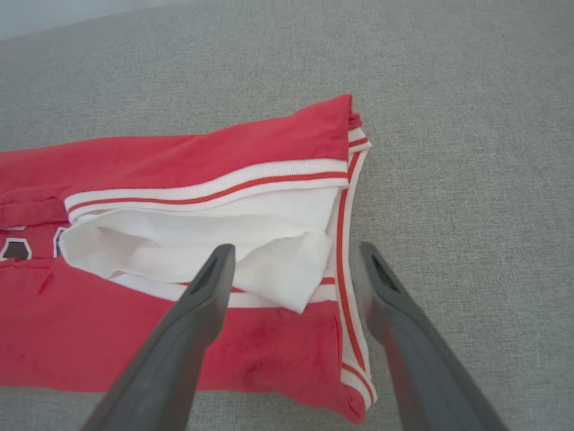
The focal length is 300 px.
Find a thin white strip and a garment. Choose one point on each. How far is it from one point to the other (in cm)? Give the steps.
Thin white strip: at (308, 166), depth ≈ 16.9 cm
Garment: at (122, 204), depth ≈ 17.8 cm
Offset across the image ≈ 11.2 cm
Depth offset = 17.8 - 16.9 = 0.9 cm
Straight-line distance = sqrt(offset across the image^2 + depth offset^2) = sqrt(11.2^2 + 0.9^2) = 11.2 cm
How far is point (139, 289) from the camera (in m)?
0.178
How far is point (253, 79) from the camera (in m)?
0.234
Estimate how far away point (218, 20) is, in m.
0.280
